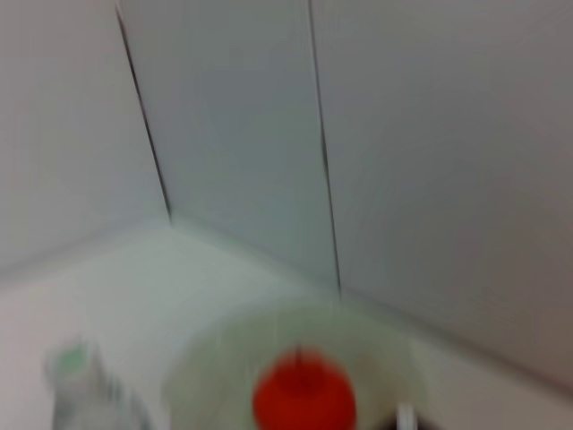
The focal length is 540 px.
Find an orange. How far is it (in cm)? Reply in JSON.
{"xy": [300, 404], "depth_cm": 43.8}
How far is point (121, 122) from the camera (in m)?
0.833
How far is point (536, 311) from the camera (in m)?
0.470
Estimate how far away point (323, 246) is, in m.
0.656
